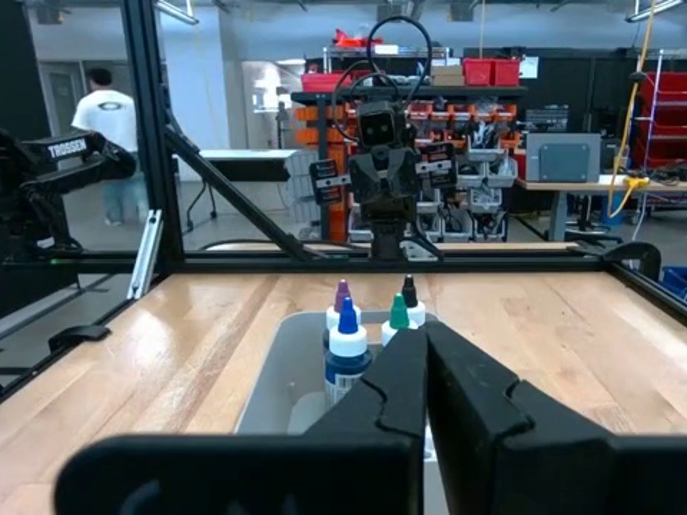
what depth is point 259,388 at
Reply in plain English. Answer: Point 259,388 is at a depth of 13.4 inches.
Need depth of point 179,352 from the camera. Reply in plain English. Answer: The distance between the lens and point 179,352 is 20.8 inches.
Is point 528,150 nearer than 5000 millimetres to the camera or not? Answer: Yep
